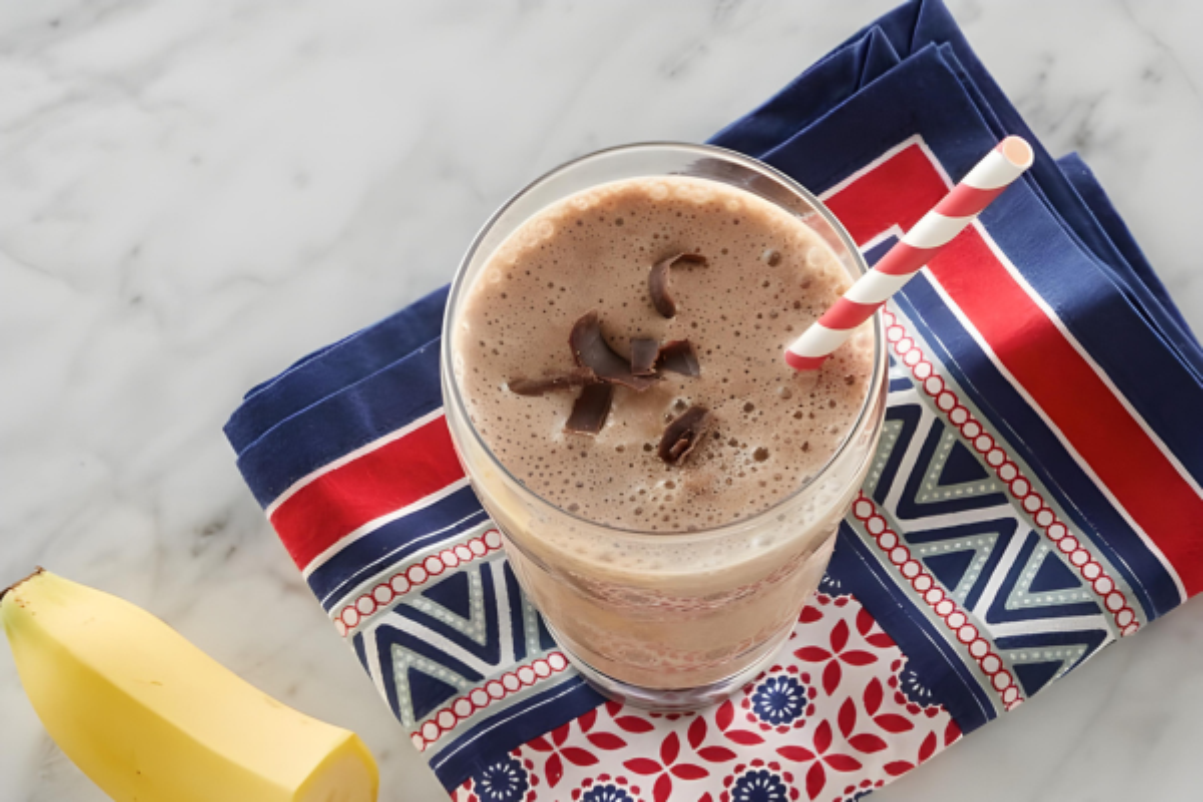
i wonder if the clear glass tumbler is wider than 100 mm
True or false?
false
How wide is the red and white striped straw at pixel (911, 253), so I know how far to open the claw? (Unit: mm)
about 6 mm
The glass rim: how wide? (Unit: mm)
about 84 mm
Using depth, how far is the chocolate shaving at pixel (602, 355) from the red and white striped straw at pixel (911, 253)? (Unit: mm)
about 67 mm
